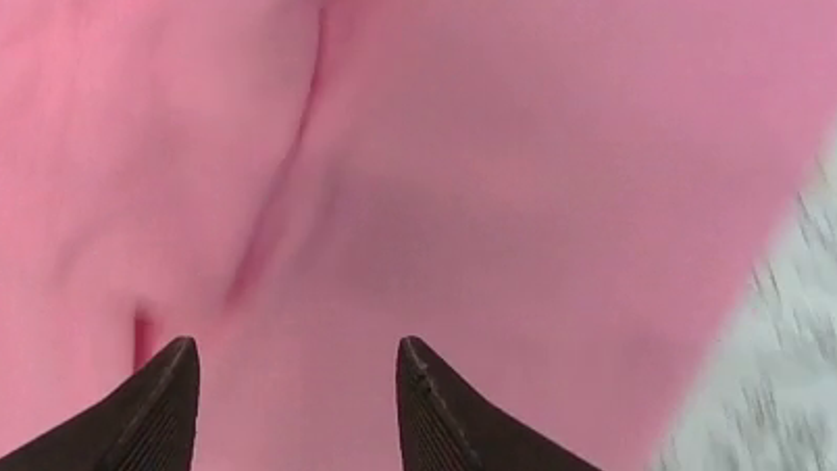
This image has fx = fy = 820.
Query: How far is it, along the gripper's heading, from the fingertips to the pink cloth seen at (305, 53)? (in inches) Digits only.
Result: 3.5
